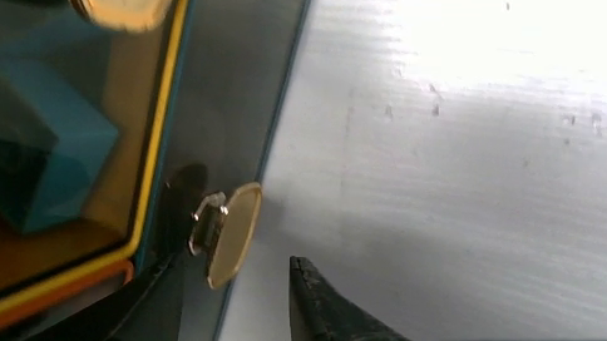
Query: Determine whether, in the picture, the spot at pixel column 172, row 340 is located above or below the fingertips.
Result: Below
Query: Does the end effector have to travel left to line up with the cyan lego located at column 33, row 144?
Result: Yes
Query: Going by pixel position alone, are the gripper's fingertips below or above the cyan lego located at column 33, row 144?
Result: Below
